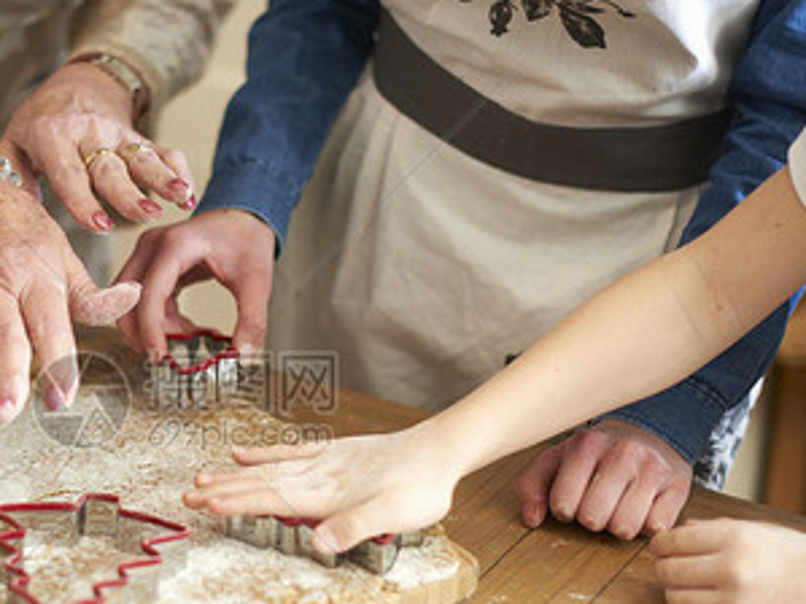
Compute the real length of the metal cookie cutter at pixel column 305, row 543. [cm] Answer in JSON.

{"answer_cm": 10.5}

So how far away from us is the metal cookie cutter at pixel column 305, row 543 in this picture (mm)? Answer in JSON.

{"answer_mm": 1104}

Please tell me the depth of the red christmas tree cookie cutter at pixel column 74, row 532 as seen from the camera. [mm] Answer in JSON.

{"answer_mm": 1106}

